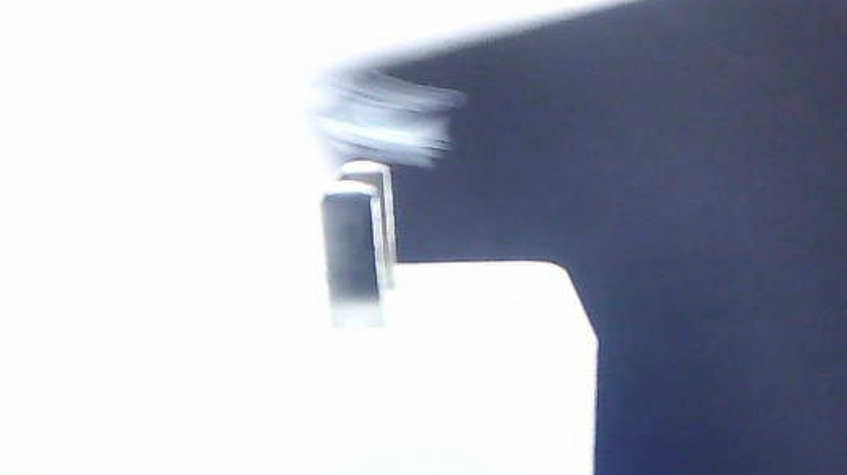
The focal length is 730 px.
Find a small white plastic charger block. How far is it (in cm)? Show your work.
Location: (422, 461)
Edge pixels: (253, 432), (593, 432)
Span in pixels = 593 - 253 = 340 px
Physical span: about 3.6 cm
Depth = focal length * physical span / span in pixels = 730 * 3.6 / 340 = 7.7 cm
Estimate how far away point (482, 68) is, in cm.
22.1
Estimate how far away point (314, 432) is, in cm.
7.7
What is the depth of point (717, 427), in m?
0.21
